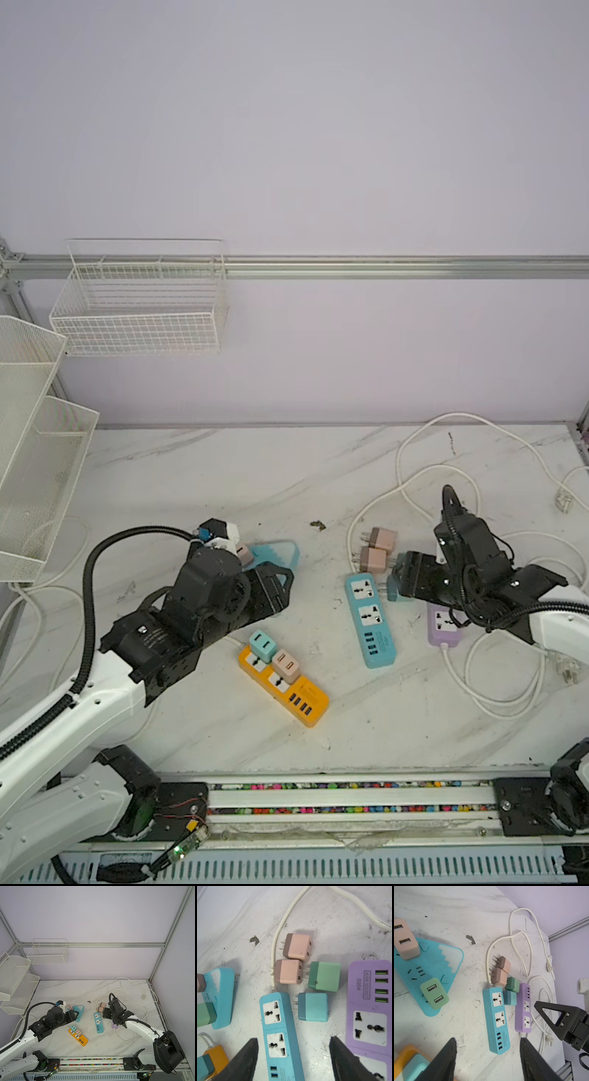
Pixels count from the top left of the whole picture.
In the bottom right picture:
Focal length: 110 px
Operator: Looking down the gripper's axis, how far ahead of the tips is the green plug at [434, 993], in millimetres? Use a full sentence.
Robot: Depth-wise, along the approach, the green plug at [434, 993] lies in front of the fingers by 74 mm.
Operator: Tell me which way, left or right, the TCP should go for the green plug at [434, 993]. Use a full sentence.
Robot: With the gripper as reference, the green plug at [434, 993] sits to the left.
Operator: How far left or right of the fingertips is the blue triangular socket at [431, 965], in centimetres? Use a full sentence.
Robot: The left/right displacement of the blue triangular socket at [431, 965] relative to the tool tip is 10 cm to the left.
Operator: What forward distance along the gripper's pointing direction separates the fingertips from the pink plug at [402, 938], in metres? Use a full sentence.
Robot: The gripper's remaining advance to be level with the pink plug at [402, 938] is 0.09 m.
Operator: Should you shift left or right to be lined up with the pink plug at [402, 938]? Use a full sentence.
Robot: Relative to my fingers, the pink plug at [402, 938] is on my left.
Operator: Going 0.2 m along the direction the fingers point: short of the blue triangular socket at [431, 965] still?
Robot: No.
